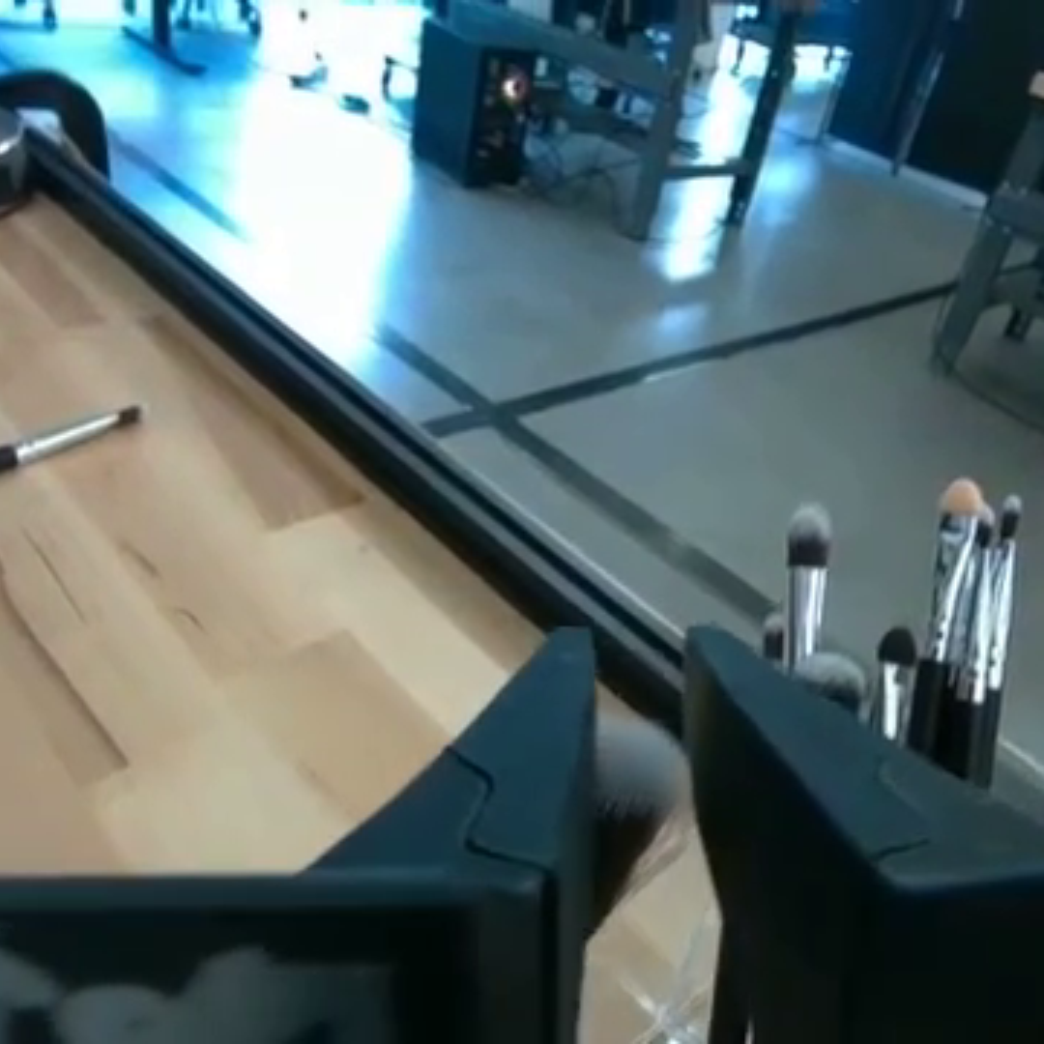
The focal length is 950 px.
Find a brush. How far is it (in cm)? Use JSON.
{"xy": [807, 537], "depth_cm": 16.2}
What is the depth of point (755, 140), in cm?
346.4
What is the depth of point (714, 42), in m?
3.169
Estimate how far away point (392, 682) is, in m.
0.280
